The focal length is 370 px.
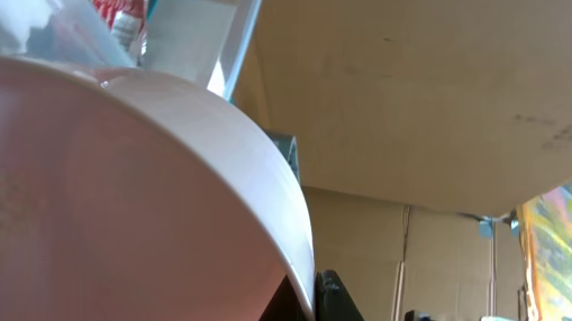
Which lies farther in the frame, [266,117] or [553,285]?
[553,285]

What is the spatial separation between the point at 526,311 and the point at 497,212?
28.8cm

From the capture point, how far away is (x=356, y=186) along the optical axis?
1.16 m

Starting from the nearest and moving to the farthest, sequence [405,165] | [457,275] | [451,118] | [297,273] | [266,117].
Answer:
[297,273]
[451,118]
[266,117]
[405,165]
[457,275]

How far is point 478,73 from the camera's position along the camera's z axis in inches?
24.17

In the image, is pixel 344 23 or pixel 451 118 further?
pixel 451 118

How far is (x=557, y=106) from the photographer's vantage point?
0.63 m

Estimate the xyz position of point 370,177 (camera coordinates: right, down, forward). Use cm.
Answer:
(25.3, 5.2, 108.1)

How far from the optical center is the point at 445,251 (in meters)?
1.10

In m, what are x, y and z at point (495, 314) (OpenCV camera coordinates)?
(0.601, 0.444, 1.005)

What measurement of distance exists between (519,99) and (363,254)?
66.5 cm

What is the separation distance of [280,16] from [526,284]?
40.39 inches

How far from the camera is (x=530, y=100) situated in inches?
25.00

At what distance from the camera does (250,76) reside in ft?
2.18

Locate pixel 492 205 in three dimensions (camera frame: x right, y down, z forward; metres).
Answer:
(0.622, 0.137, 1.053)

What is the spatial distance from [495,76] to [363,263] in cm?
70.4

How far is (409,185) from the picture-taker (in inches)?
41.84

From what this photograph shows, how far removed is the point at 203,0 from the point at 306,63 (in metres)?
0.43

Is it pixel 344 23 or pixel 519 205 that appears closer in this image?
pixel 344 23

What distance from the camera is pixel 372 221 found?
117.0 centimetres

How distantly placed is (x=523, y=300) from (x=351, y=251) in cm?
51.3

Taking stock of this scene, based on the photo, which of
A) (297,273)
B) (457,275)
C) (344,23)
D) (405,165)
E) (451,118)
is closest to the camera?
(297,273)

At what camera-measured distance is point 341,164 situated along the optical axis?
105.0cm
